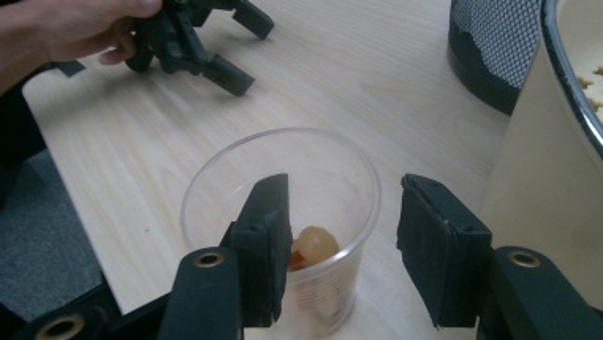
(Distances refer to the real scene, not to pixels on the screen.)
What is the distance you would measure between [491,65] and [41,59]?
1.237ft

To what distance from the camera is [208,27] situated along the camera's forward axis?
1.377ft

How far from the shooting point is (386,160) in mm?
262

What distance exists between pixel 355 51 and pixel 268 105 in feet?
0.373

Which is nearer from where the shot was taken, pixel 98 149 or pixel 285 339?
pixel 285 339

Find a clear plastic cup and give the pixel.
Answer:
(328, 290)

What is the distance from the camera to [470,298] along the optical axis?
0.074 meters

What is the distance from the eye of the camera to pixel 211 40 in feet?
1.312

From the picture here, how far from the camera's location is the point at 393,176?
0.252m

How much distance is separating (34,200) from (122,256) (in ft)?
3.704

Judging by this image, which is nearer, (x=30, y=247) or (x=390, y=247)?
(x=390, y=247)

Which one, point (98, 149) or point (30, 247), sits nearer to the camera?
point (98, 149)

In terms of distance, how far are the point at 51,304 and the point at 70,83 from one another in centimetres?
76.5

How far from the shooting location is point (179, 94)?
0.343 m

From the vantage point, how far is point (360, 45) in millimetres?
364

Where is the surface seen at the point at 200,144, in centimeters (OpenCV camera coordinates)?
(-8.5, -2.1, 29.6)

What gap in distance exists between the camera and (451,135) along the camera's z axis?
266mm

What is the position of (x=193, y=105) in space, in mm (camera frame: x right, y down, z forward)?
(-101, -61, 330)
